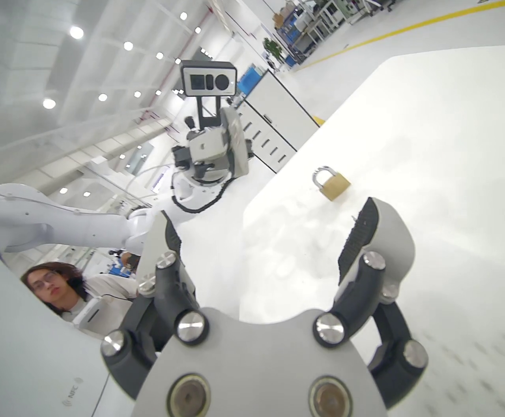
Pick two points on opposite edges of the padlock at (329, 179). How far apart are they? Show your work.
True span ≈ 4.0 cm
Edges: (320, 190), (337, 172)
Span in pixels = √((337 - 320)² + (190 - 172)²) = 25 px
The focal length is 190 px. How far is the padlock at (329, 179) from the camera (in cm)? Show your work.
Distance = focal length × true span / span in pixels = 190 × 4.0 / 25 = 30.4 cm
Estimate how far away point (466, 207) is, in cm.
17.1
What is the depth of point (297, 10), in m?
4.57
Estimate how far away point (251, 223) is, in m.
0.56
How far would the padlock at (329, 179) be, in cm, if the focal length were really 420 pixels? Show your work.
Distance = focal length × true span / span in pixels = 420 × 4.0 / 25 = 67.2 cm
